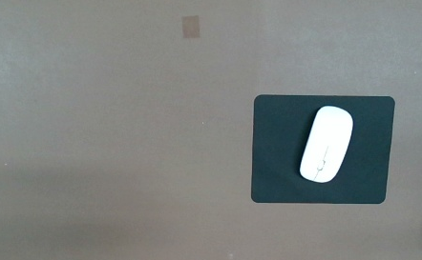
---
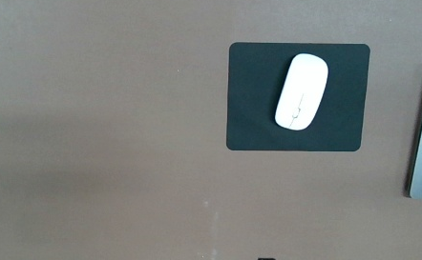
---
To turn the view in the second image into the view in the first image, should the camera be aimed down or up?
Up.
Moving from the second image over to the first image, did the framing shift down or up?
Up.
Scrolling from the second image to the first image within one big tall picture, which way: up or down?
Up.
